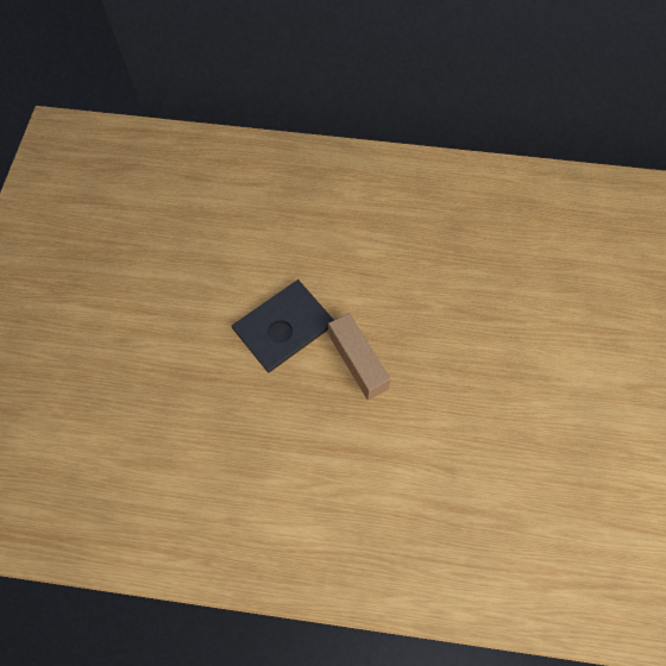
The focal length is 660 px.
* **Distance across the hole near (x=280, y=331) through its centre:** 25 millimetres
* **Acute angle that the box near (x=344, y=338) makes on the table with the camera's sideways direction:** 61°
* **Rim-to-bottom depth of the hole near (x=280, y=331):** 7 millimetres
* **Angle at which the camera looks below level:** 66°
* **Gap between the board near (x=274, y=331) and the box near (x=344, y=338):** 5 millimetres
